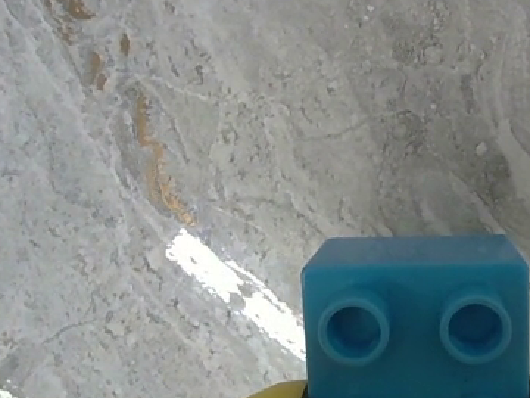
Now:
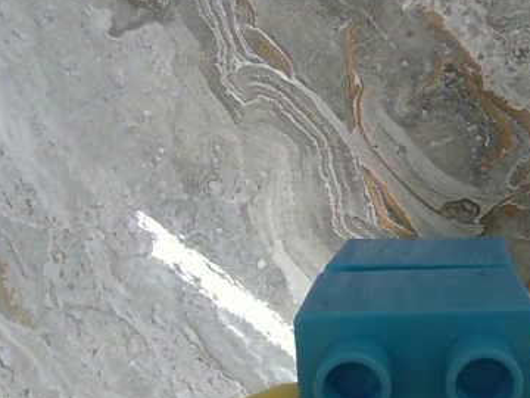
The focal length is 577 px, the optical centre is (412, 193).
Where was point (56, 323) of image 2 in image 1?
[220, 218]
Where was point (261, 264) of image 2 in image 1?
[481, 149]
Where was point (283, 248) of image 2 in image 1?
[510, 129]
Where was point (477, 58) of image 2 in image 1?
out of view
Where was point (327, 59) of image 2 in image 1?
out of view
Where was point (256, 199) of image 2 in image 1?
[483, 70]
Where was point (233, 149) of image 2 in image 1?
[459, 8]
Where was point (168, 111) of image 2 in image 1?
out of view
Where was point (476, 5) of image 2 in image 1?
out of view
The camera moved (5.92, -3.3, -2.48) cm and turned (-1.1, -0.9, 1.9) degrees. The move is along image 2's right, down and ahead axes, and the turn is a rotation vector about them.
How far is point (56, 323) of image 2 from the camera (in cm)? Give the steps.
Match in image 1: (220, 218)
Lens distortion: small
Corrected for the turn = (220, 218) rotated by (1.1, 0.9, -1.9) degrees = (231, 213)
Shift in x = 231 - 56 = 175 px
Pixels from centre = 231 - 412 = -181 px
Depth = (focal length · move right - pixels from centre · move ahead) / shift = (577 · 5.92 - (-181) · (-2.48)) / 175 = (3415.84 - 448.88) / 175 = 2966.96 / 175 = 17.0 cm
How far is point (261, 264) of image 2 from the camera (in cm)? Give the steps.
Match in image 1: (481, 149)
Lens distortion: small
Corrected for the turn = (481, 149) rotated by (1.1, 0.9, -1.9) degrees = (489, 135)
Shift in x = 489 - 261 = 228 px
Pixels from centre = 489 - 412 = 77 px
Depth = (focal length · move right - pixels from centre · move ahead) / shift = (577 · 5.92 - 77 · (-2.48)) / 228 = (3415.84 - (-190.96)) / 228 = 3606.8 / 228 = 15.8 cm
